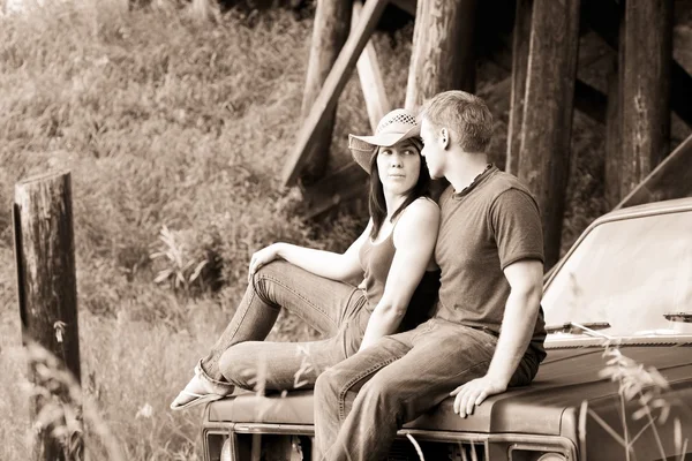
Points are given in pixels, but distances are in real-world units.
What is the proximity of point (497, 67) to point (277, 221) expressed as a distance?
9.93 ft

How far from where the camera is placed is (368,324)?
699 centimetres

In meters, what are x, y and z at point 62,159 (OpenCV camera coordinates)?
(-2.43, -0.61, 20.19)

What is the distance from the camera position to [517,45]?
1406 centimetres

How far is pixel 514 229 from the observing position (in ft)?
20.1

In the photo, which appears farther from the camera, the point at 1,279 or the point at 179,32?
the point at 179,32

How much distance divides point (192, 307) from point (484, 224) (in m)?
9.40

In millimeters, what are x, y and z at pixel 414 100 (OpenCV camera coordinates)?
(344, -650, 11789)

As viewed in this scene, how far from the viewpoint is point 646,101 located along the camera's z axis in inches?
515

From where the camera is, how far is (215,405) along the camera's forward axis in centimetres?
745

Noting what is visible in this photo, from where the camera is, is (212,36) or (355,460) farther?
(212,36)

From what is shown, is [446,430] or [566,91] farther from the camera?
[566,91]

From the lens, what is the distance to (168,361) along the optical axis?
12117 mm

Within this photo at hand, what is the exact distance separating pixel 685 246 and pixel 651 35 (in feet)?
18.2

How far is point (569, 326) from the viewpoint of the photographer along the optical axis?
7.66m

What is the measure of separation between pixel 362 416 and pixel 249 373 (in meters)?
1.49

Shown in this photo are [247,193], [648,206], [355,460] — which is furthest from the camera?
[247,193]

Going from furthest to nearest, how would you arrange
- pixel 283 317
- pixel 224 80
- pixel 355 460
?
1. pixel 224 80
2. pixel 283 317
3. pixel 355 460

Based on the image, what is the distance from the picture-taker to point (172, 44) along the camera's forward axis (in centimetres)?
2319

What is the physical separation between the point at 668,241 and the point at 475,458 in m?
2.23

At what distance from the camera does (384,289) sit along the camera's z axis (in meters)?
7.18

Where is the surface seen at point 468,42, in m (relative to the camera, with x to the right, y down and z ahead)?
(0.64, -0.98, 12.28)

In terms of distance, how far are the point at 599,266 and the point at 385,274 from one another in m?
1.11
